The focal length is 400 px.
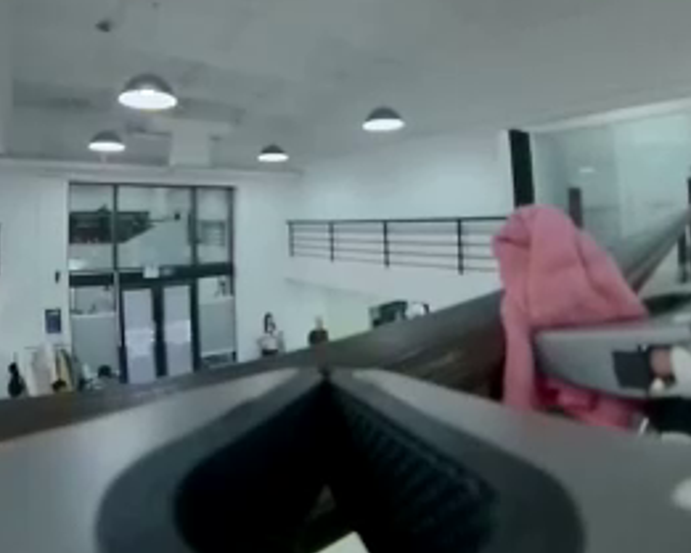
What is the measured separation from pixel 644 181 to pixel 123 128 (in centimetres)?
802.6

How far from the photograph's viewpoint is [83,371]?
20.342 feet

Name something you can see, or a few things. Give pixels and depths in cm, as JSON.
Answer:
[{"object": "cloth", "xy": [559, 313], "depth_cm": 21.6}]

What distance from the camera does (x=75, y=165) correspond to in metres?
5.453

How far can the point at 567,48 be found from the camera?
3.786 m

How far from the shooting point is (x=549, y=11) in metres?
3.744

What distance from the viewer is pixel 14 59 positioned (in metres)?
3.661

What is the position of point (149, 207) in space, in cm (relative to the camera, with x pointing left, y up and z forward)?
(368.6, 117.9, 688.9)

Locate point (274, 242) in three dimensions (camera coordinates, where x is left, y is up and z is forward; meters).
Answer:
(1.494, 0.698, 8.265)

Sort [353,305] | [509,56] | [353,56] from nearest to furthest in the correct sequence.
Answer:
1. [509,56]
2. [353,56]
3. [353,305]

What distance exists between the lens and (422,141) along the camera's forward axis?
19.708 ft

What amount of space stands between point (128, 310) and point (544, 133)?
25.809 feet

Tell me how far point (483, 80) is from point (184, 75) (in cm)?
427.3

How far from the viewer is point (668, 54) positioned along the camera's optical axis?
123.00 inches

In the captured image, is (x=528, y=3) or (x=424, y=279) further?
(x=424, y=279)

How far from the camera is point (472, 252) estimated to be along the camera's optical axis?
563.6 cm

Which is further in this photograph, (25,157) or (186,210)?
(186,210)

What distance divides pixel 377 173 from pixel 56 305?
5945 mm
